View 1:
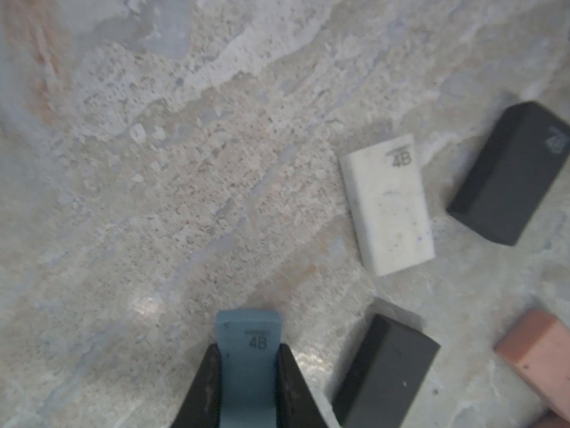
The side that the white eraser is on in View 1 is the right.
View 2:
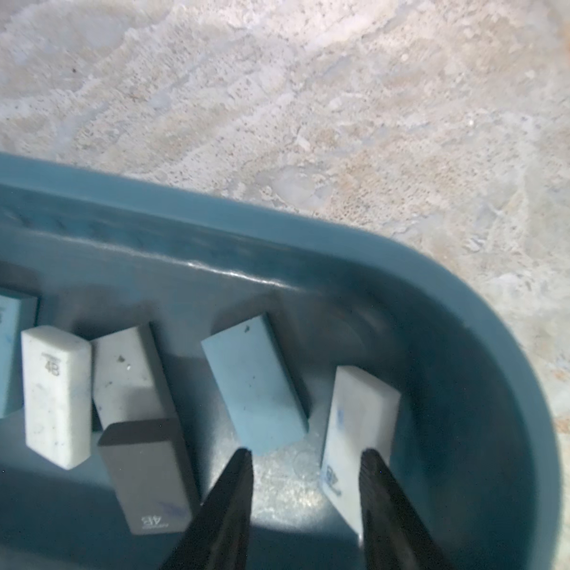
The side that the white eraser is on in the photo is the left.
